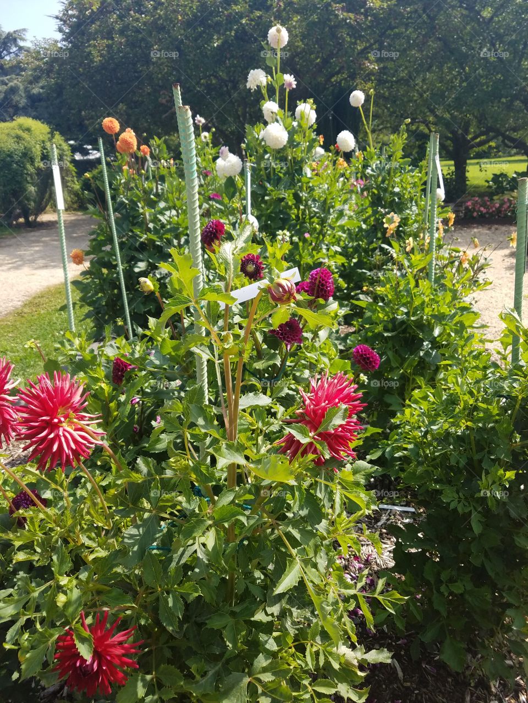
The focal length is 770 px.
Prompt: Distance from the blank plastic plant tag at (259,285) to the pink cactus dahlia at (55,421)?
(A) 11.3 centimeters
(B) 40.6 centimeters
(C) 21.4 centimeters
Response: (B)

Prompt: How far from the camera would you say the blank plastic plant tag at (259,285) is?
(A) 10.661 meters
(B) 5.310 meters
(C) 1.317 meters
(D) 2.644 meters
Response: (C)

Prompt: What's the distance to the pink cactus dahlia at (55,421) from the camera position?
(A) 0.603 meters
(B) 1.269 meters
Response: (B)

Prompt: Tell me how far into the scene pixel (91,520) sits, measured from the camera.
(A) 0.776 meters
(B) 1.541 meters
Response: (B)

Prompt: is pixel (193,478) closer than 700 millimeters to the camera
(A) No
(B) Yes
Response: (A)

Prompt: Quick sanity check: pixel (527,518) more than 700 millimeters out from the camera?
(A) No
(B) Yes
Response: (B)

